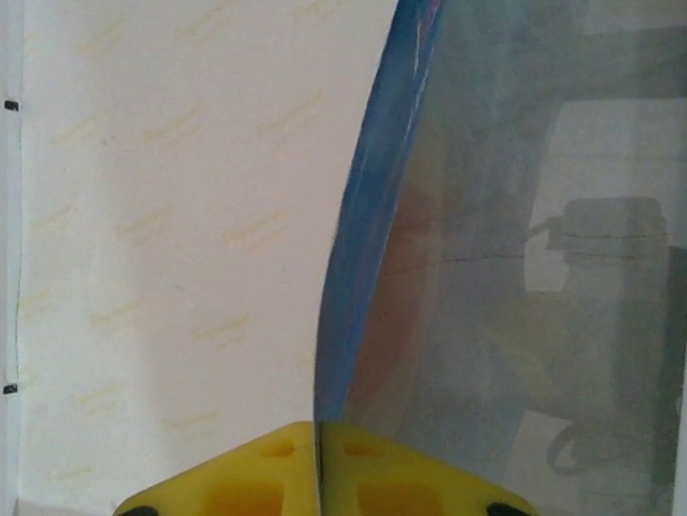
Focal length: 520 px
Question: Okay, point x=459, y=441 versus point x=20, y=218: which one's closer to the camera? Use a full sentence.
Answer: Of point x=20, y=218 and point x=459, y=441, the one nearer the lens is point x=459, y=441.

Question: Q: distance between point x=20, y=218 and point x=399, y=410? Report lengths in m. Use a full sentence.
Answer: Taking depth into account, point x=20, y=218 and point x=399, y=410 are 0.213 meters apart.

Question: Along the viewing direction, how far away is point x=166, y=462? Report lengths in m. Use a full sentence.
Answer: Point x=166, y=462 has a depth from the camera of 0.244 meters.

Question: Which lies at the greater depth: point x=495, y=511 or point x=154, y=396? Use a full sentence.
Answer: Seen from the camera, of point x=495, y=511 and point x=154, y=396 the further one is point x=154, y=396.

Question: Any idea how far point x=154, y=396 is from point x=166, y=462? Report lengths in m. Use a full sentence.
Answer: The 3D distance between point x=154, y=396 and point x=166, y=462 comes to 0.032 meters.

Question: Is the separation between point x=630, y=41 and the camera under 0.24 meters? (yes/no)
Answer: yes

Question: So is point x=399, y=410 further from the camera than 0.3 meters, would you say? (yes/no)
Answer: no

